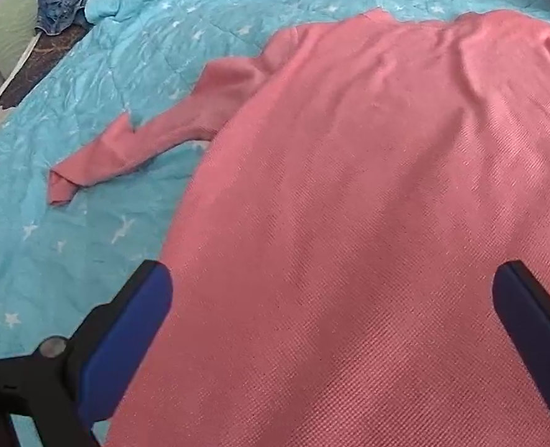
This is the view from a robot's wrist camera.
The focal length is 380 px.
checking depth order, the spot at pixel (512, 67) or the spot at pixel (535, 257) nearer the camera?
The spot at pixel (535, 257).
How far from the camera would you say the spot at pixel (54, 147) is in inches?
~21.0 inches.
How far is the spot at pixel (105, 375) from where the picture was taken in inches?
~3.0 inches.
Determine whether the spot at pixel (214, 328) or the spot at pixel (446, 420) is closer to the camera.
The spot at pixel (446, 420).
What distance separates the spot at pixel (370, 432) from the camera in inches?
~5.3 inches.
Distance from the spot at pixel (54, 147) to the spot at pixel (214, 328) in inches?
~19.8 inches.
